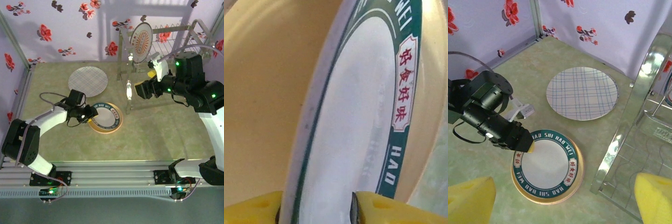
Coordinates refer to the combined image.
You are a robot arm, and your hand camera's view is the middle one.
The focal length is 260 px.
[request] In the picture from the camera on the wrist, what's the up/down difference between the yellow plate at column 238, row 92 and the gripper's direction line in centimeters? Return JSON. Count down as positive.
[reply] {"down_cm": -1.3}
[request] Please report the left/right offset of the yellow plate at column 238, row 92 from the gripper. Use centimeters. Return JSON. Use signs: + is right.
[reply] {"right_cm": -4.2}
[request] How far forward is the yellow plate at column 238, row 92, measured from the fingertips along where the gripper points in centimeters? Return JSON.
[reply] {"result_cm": 4.9}
